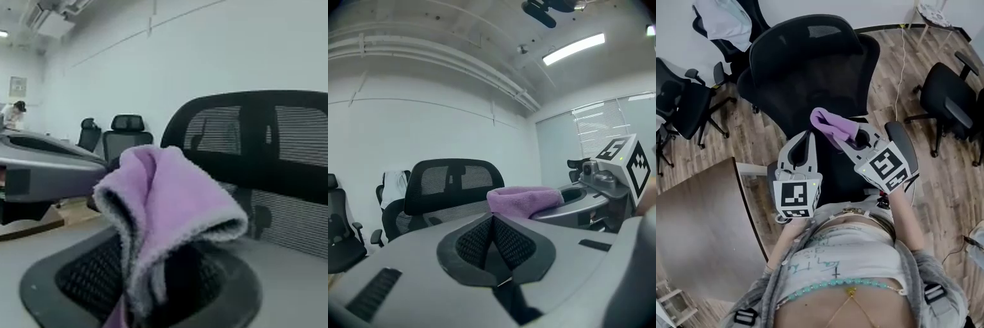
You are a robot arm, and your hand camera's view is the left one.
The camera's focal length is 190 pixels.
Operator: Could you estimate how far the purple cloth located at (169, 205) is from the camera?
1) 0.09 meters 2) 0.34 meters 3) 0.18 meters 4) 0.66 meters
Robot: 1
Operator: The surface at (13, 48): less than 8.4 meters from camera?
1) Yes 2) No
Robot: 1
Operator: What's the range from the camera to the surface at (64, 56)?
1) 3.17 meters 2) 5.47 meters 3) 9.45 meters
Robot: 1
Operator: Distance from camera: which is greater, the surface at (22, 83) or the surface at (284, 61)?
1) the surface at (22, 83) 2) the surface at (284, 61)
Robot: 1
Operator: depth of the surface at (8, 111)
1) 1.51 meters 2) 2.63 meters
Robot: 2
